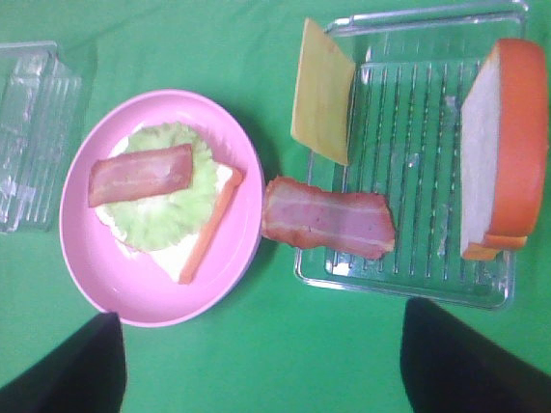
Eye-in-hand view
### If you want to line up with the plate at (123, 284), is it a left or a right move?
Hmm, left.

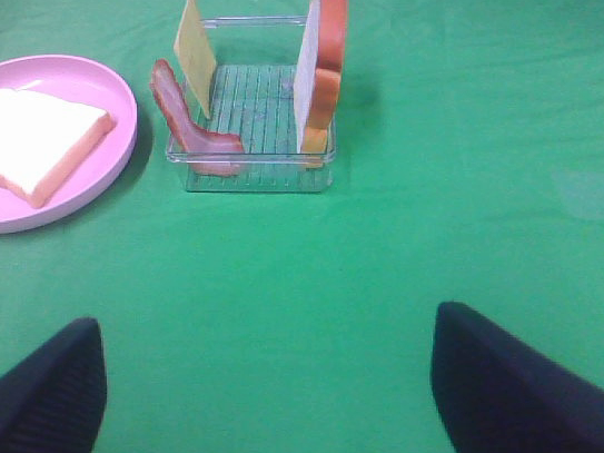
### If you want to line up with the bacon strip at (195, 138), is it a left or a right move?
Hmm, left.

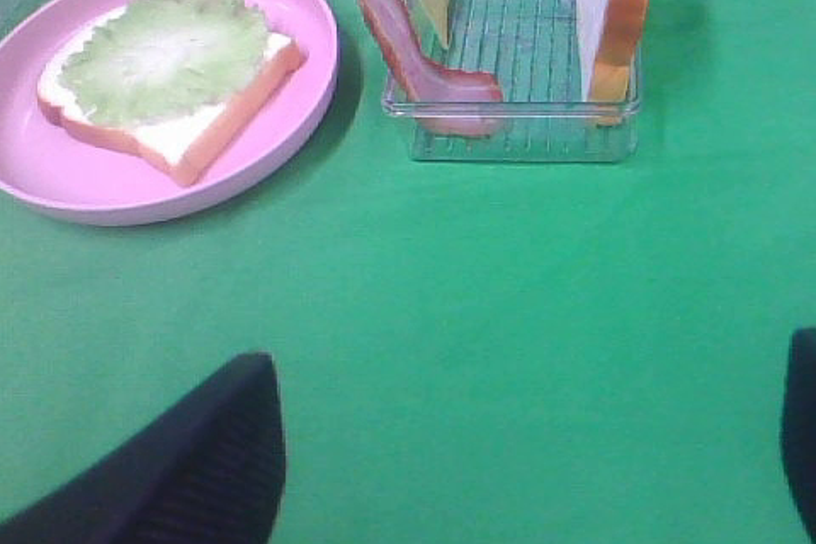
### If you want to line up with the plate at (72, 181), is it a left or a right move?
Hmm, left.

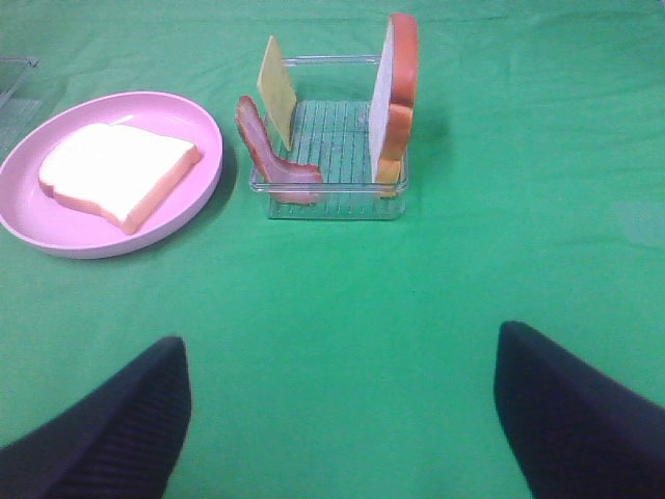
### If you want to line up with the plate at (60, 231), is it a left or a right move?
Hmm, left.

